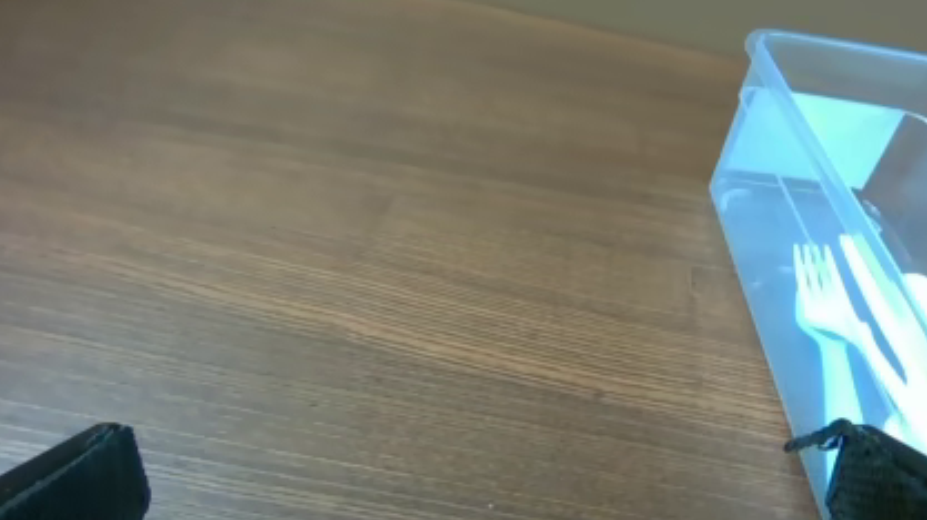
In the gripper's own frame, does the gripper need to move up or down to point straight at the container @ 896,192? down
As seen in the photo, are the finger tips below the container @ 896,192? yes
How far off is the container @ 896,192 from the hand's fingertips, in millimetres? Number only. 426
